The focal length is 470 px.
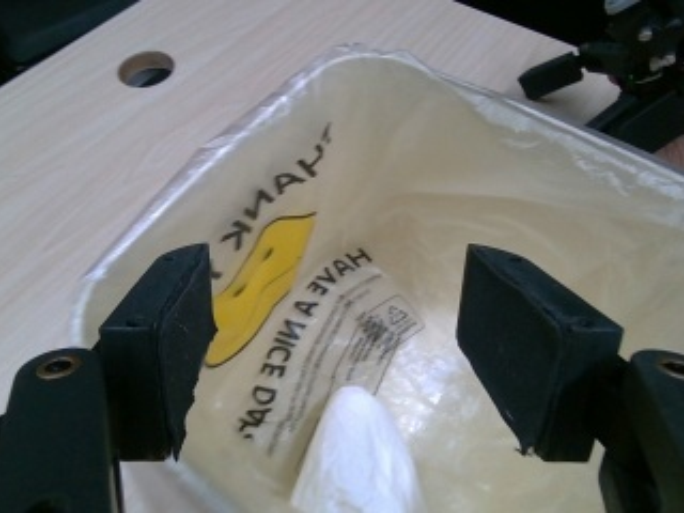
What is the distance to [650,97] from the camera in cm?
28.4

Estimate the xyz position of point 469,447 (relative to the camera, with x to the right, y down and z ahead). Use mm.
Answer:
(64, 97, 241)

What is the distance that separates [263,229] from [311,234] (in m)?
0.040

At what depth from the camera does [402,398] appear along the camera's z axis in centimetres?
25.2

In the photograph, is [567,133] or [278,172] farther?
[278,172]

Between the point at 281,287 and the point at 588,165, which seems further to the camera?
the point at 281,287

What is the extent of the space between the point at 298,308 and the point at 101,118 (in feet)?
0.779

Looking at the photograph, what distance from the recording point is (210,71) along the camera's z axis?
393 millimetres

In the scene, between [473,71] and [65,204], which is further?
[473,71]

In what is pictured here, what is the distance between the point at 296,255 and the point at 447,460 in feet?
0.422

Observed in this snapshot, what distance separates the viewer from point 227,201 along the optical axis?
16.2 centimetres

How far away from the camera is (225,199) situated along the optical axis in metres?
0.160

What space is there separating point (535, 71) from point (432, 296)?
21.4cm

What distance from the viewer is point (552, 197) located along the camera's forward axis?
0.178 meters

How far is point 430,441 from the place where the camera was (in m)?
0.242

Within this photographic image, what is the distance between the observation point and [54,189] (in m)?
0.318

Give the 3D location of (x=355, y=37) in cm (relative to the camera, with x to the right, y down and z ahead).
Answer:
(1.2, -20.0, 42.5)

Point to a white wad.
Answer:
(353,454)
